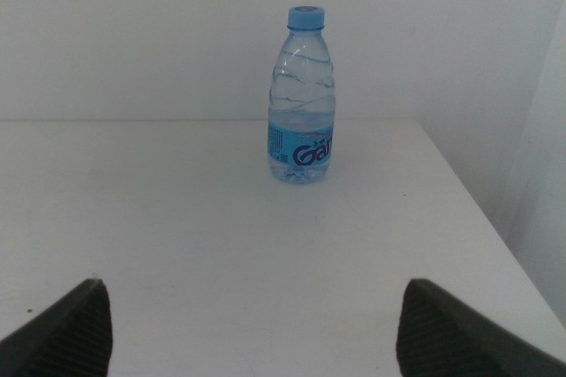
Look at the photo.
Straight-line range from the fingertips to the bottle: 34 centimetres.
